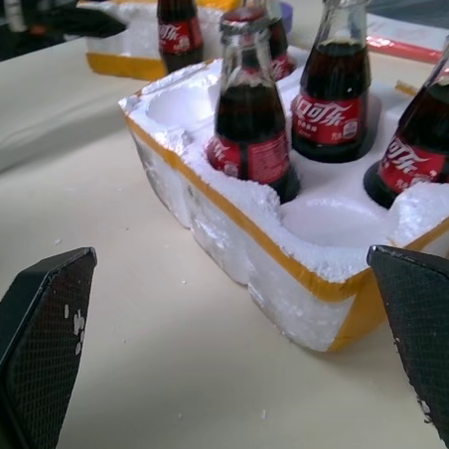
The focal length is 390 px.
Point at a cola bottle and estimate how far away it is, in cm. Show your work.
Pixel: (330, 108)
Endpoints: (302, 78), (369, 83)
Size in pixels = sqrt((369 - 302)^2 + (83 - 78)^2) = 67 px
True size ≈ 4.5 cm
Distance = focal length * true size / size in pixels = 390 * 4.5 / 67 = 26.2 cm
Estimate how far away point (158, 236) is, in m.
0.36
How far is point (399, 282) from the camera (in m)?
0.09
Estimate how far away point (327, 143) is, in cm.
28.6
